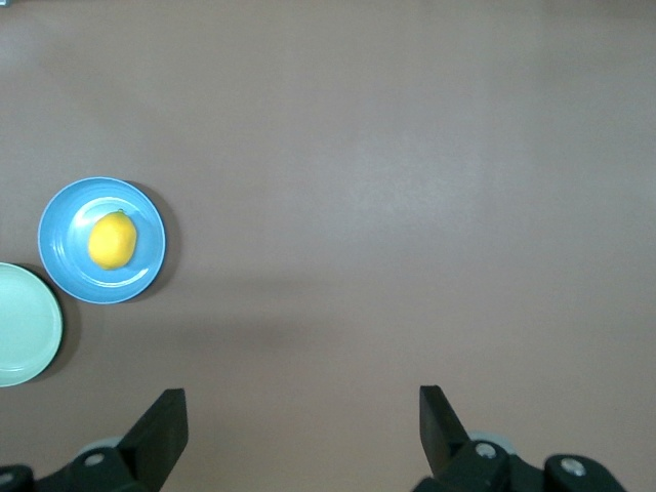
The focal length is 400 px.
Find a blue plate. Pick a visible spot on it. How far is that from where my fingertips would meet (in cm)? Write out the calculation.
Where the fingertips would meet: at (304, 392), depth ≈ 16.4 cm
Blue plate: at (69, 217), depth ≈ 62.4 cm
Forward = object depth − fingertip depth = 62.4 − 16.4 = 46.0 cm
Right of the fingertips ≈ -40.4 cm
Down from the fingertips ≈ -10.7 cm
Distance = √(forward² + right² + down²) = √(46.0² + (-40.4)² + (-10.7)²) = 62.2 cm
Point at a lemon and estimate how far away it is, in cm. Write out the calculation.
Position in the image: (113, 238)
Opposite edges: (112, 212), (112, 269)
Span in the image = 269 − 212 = 57 px
Real span ≈ 8.5 cm
Depth = focal length × real span / span in the image = 400 × 8.5 / 57 = 59.6 cm
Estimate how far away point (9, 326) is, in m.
0.637
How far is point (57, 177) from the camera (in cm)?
63.1
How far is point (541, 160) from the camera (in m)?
0.626
